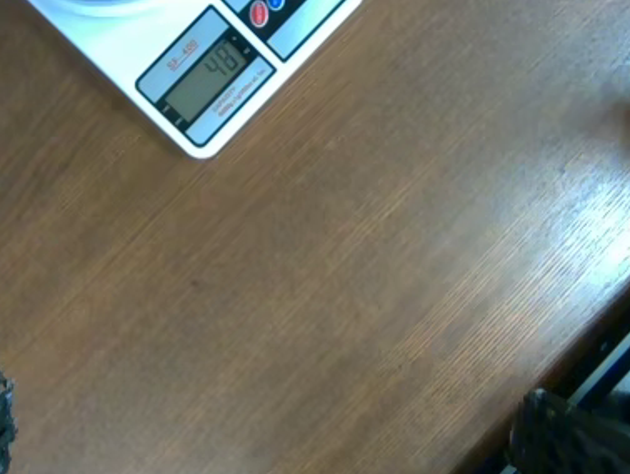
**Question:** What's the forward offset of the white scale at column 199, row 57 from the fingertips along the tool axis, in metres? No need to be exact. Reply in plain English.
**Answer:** The white scale at column 199, row 57 is 0.27m ahead.

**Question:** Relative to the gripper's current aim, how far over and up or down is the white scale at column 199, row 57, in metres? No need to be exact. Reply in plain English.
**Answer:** Move 0.04m left and 0.02m up to align with the white scale at column 199, row 57.

